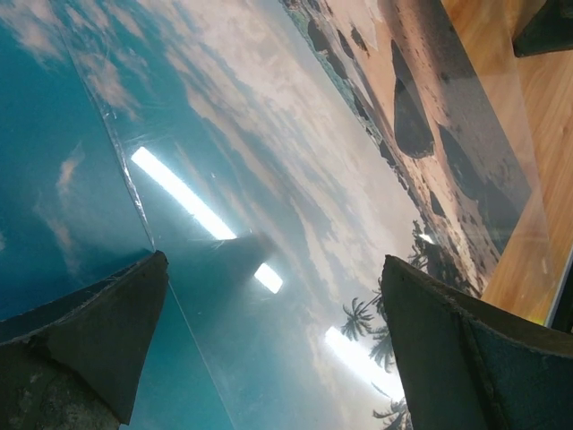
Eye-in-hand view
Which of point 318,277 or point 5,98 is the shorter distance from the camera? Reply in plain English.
Point 5,98 is in front.
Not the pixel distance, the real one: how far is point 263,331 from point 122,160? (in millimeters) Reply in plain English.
Straight line: 96 millimeters.
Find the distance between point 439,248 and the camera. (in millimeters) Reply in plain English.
It's about 250 millimeters away.
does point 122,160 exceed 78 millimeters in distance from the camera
yes
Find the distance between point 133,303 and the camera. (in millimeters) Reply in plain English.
Its depth is about 117 millimeters.
